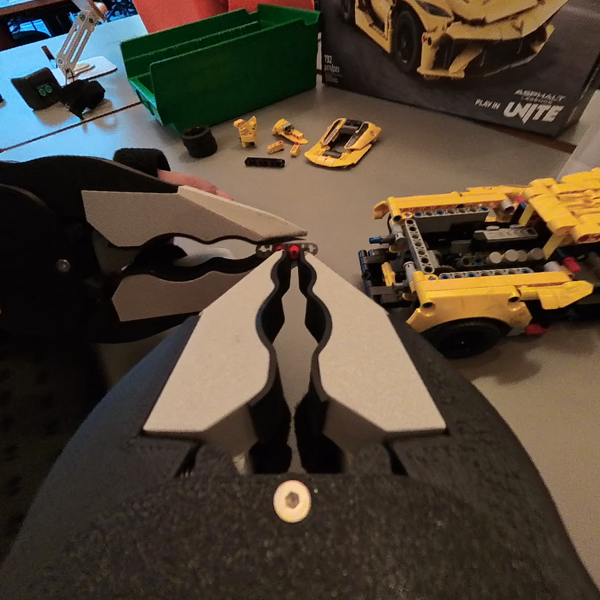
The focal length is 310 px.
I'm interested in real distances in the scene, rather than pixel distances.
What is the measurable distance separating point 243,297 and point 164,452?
53mm

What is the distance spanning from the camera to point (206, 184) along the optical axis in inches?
6.51

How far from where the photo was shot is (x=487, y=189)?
236 mm

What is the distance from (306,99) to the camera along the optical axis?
1.705 ft

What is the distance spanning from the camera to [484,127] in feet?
1.282

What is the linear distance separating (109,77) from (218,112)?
0.517m

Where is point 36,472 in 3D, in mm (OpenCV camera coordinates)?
(-148, 97, 176)

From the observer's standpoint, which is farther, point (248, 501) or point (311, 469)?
point (311, 469)

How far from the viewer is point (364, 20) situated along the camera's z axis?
42.8cm

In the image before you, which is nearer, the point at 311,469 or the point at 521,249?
the point at 311,469

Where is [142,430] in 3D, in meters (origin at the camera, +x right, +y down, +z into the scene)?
(-0.033, 0.027, 0.065)

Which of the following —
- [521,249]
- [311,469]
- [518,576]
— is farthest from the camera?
[521,249]

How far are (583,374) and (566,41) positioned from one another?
0.334 metres

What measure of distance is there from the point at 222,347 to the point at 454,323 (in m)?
0.147

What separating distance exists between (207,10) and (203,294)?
0.709 meters

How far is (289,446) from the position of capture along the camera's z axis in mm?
189

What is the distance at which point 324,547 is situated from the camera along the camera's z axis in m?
0.046

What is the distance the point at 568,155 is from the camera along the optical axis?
0.334m

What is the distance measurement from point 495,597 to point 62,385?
25.3 centimetres

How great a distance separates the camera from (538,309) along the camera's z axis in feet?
0.680

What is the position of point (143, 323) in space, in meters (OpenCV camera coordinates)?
(-0.082, 0.012, 0.160)

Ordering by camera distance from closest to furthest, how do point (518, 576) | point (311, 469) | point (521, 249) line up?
point (518, 576)
point (311, 469)
point (521, 249)
